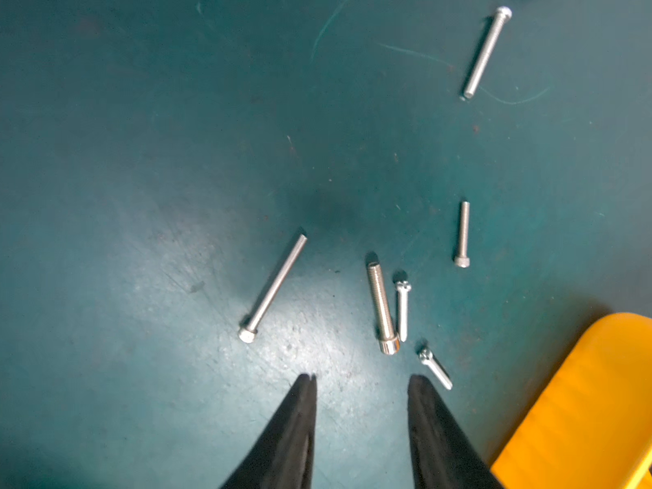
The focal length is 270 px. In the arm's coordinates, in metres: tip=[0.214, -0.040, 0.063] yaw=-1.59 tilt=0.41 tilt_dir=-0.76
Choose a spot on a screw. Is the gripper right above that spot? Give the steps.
Screw: pixel (387, 338)
Spot straight below the gripper: (335, 321)
Gap right in the image ≈ 0.028 m
Gap up in the image ≈ -0.011 m
Image right, in the arm's axes = (cos(yaw), sin(yaw)) = (cos(-1.59), sin(-1.59)) = (-0.019, -1.000)
Image up, in the arm's axes = (-sin(yaw), cos(yaw)) = (1.000, -0.019)
Move = gap right × image right + gap up × image up = 0.028 × (-0.019, -1.000) + (-0.011) × (1.000, -0.019) = (-0.012, -0.028) m
Target = tip + move = (0.214, -0.040) + (-0.012, -0.028) = (0.202, -0.068) m
Distance to move = √((-0.012)² + (-0.028)²) = 0.030 m
Lined up (within 0.02 m)? 0.030 ≥ 0.02, so no
